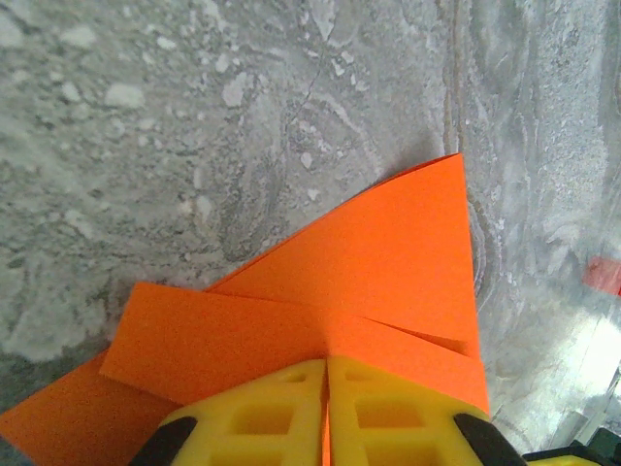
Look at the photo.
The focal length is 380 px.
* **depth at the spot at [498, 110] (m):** 0.109
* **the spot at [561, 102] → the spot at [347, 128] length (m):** 0.106
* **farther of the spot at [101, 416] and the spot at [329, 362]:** spot at [329, 362]
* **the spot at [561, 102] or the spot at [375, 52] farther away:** spot at [561, 102]
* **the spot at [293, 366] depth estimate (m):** 0.081
